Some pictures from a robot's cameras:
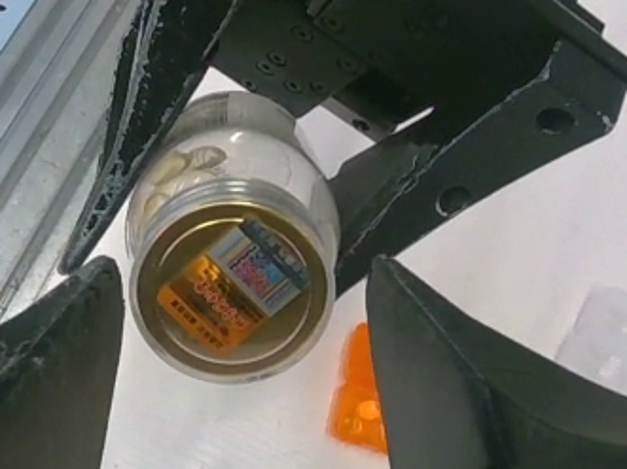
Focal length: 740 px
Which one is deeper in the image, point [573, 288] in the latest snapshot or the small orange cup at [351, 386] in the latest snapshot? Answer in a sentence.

Point [573, 288] in the latest snapshot lies farther out.

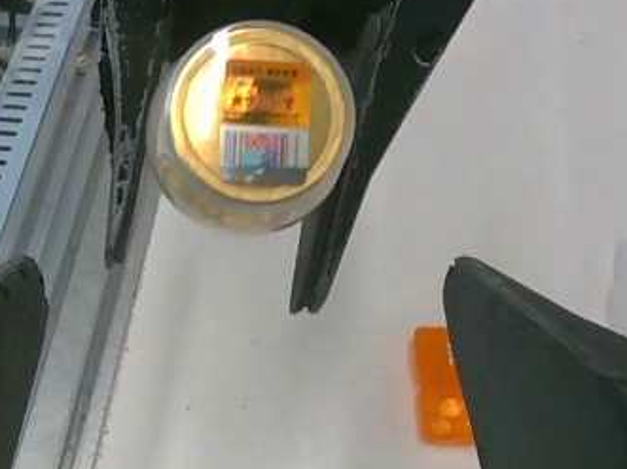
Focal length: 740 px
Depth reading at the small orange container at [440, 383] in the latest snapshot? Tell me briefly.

Looks like 38.5 cm.

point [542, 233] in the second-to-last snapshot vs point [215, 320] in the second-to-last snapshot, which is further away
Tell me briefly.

Point [542, 233] in the second-to-last snapshot, by depth.

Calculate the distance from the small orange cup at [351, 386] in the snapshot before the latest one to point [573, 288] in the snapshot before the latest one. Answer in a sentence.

That's roughly 15.3 cm.

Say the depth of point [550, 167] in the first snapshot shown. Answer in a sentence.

It's 46.0 cm away.

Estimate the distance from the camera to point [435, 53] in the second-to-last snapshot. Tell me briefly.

Around 17.6 cm.

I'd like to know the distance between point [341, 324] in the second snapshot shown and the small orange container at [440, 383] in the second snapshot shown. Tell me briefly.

6.4 cm or so.

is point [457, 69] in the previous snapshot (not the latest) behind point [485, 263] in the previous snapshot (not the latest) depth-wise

No.

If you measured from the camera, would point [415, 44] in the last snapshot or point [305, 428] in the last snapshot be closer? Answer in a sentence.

Point [415, 44] in the last snapshot is nearer the lens.

